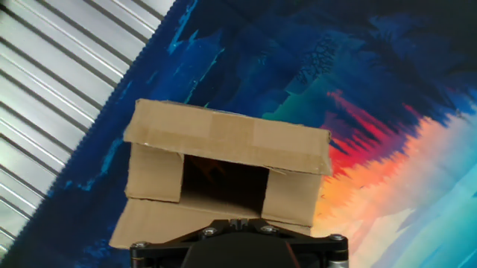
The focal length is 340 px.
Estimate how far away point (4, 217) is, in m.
0.504
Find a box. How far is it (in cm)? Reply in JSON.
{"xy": [189, 166], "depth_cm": 47.7}
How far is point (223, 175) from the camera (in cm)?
48.5
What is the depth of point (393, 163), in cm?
50.8
